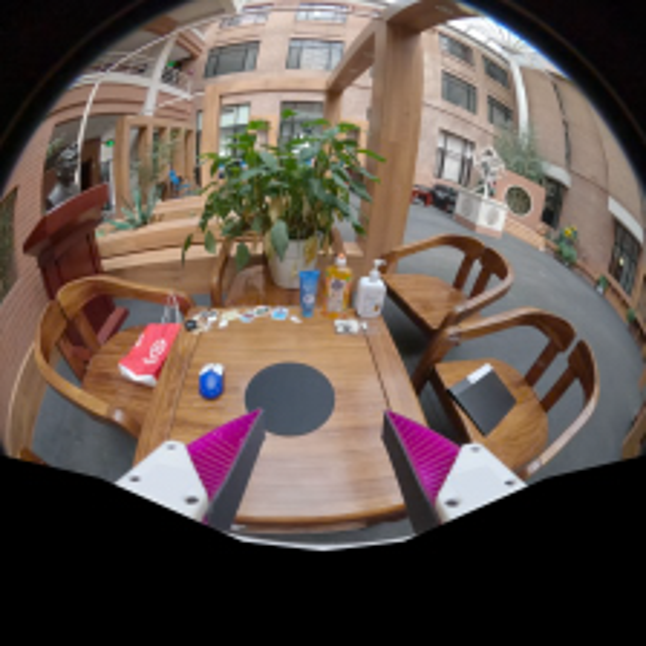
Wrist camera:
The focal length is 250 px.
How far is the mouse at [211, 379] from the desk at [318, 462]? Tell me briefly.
Just about 0.3 metres.

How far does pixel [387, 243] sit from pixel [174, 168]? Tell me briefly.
Estimated: 6.7 metres.

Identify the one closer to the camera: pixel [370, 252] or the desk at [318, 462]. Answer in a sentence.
The desk at [318, 462] sits closer.

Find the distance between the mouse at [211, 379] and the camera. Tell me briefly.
Close to 0.5 metres.

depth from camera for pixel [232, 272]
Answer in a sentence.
Its depth is about 1.6 metres.

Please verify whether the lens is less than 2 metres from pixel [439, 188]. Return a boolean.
false

